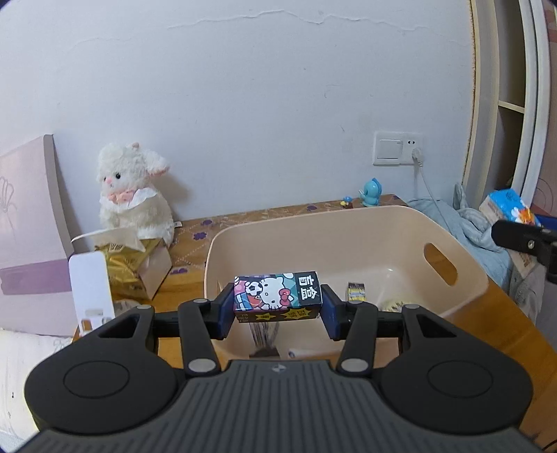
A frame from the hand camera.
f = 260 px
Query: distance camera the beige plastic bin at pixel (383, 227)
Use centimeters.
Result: 37.0
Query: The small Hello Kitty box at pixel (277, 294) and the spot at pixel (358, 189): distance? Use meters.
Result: 0.572
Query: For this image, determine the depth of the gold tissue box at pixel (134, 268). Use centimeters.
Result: 33.9
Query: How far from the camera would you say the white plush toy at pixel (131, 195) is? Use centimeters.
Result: 42.2
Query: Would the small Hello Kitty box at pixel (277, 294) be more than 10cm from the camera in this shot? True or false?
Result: true
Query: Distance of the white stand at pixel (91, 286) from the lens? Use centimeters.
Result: 26.6
